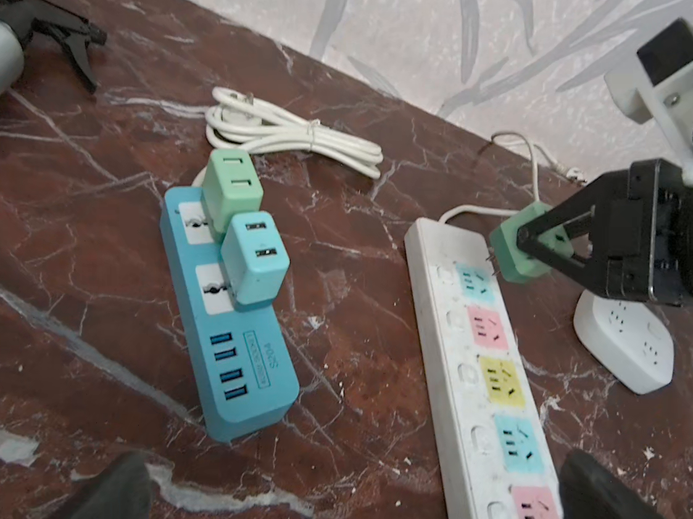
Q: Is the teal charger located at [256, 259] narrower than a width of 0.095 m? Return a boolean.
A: true
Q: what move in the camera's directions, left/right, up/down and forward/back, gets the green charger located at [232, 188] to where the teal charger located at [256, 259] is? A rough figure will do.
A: 0.02 m to the right, then 0.04 m down, then 0.02 m back
